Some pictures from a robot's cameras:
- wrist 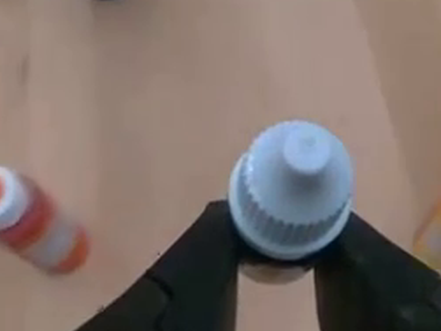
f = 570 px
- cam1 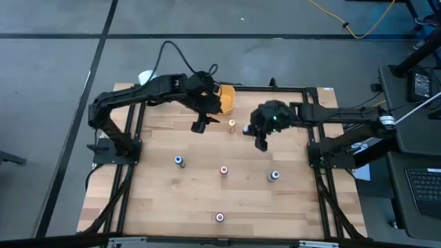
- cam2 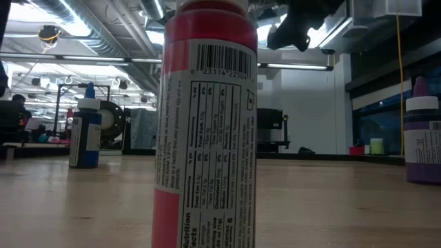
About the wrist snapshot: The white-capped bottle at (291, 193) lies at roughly 7.4 centimeters from the camera.
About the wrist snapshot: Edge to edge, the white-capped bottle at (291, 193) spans 1.7 centimeters.
